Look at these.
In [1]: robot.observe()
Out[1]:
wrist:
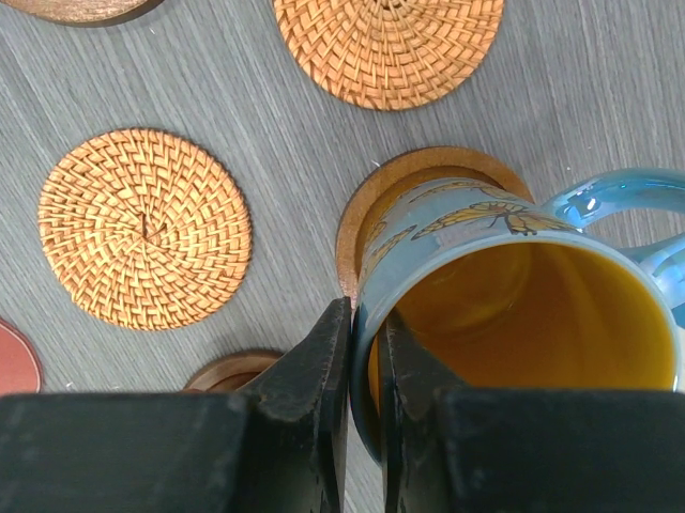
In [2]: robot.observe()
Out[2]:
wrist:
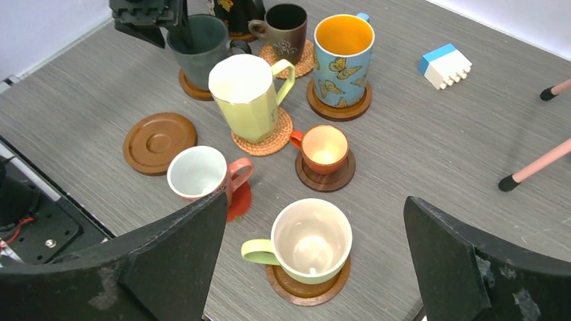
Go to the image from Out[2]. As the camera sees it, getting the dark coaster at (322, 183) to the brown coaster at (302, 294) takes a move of 26 millimetres left, 132 millimetres down and 71 millimetres back.
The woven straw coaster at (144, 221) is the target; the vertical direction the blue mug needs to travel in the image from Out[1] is up.
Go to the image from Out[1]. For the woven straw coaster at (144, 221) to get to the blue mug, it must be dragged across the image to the right.
